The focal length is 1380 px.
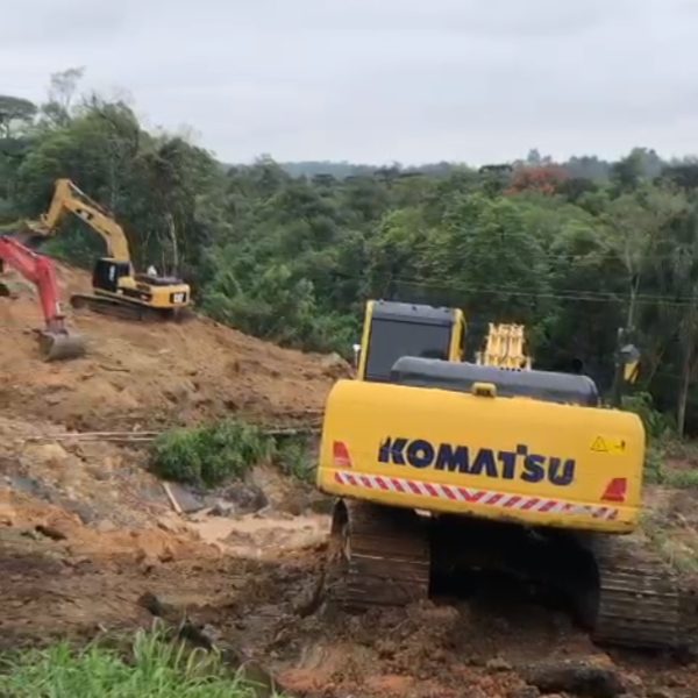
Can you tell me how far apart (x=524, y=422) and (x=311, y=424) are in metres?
16.0

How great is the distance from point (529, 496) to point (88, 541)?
6.26 m

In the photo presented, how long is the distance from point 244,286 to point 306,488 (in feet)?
75.3

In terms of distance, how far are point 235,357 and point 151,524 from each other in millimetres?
11632

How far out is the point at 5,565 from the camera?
1067 centimetres

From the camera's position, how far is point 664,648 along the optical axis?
357 inches

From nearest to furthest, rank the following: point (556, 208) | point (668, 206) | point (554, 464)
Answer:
point (554, 464), point (668, 206), point (556, 208)

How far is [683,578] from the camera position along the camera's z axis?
11711 mm

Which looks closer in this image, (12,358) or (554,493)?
(554,493)

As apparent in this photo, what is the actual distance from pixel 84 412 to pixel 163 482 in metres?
2.37

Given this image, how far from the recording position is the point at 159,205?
3844 cm

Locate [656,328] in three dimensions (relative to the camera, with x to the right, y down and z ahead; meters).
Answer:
(8.48, -0.56, 38.16)

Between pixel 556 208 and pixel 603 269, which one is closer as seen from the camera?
pixel 603 269

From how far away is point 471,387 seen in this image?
9.38 m

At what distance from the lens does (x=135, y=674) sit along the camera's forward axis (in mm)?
5848

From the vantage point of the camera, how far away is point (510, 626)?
9.46m

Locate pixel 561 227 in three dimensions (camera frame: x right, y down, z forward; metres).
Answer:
(6.89, -3.95, 44.91)

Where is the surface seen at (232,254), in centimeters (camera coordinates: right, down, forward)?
(-433, -351, 5122)

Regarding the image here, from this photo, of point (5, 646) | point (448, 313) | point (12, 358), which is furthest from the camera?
point (12, 358)

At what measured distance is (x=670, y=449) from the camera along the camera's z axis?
35.0m

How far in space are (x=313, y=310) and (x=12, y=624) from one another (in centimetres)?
3181

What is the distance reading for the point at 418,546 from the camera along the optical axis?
9.36m
